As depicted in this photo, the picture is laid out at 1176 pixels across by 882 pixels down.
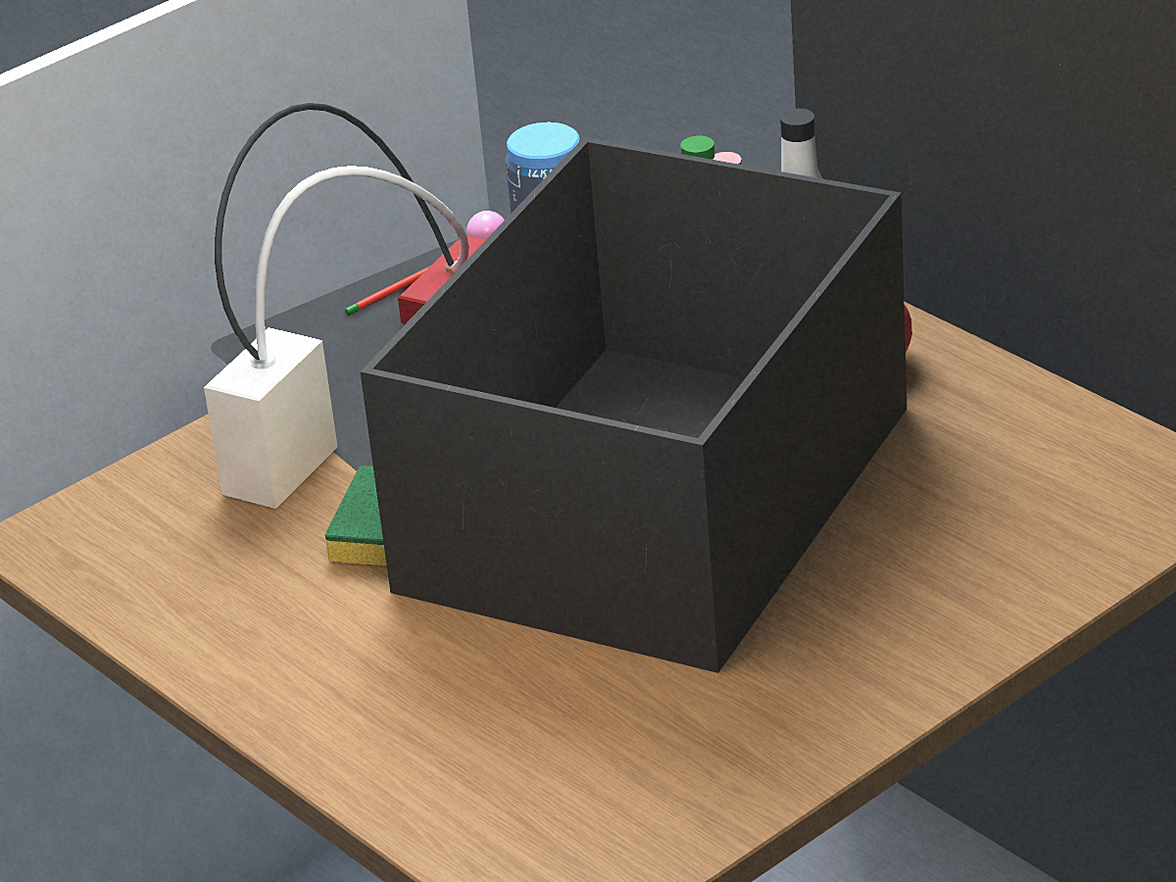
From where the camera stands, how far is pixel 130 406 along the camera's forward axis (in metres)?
3.342

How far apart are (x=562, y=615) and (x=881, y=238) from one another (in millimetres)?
421

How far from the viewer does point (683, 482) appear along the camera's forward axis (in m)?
2.556

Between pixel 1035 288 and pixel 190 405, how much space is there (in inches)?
33.88

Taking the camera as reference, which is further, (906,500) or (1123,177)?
(1123,177)

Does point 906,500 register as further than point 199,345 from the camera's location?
No

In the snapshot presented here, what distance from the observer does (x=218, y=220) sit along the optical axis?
9.349 feet

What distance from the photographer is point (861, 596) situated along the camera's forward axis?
2.719 metres

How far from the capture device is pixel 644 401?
2.975 metres

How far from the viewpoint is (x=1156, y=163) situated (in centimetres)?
305.7

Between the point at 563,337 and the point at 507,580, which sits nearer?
the point at 507,580

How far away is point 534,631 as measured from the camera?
2714mm

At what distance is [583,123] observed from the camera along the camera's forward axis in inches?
203.47

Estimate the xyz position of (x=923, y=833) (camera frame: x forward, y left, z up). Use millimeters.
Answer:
(3746, -377, -441)

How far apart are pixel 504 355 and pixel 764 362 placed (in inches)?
12.77

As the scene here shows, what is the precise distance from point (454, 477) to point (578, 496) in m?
0.113

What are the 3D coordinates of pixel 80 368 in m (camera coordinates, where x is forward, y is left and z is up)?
(3.280, 0.499, 0.071)
